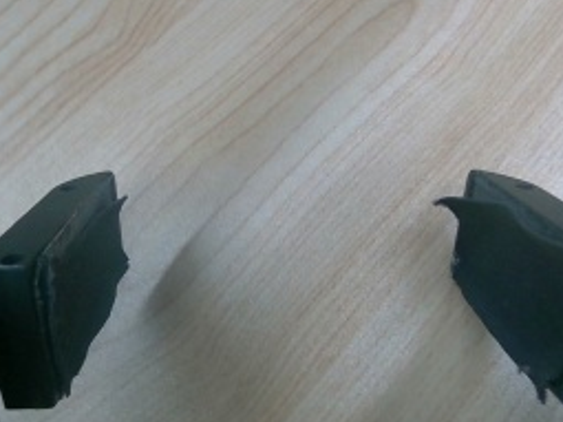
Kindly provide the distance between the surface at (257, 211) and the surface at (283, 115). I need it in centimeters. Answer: 2.7 centimeters
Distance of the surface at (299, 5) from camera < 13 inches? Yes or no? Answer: Yes
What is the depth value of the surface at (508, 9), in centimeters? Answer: 13.0 centimeters
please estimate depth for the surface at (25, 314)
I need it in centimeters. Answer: 6.8 centimeters
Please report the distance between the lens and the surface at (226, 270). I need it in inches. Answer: 4.6 inches
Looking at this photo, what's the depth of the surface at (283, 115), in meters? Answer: 0.127 meters
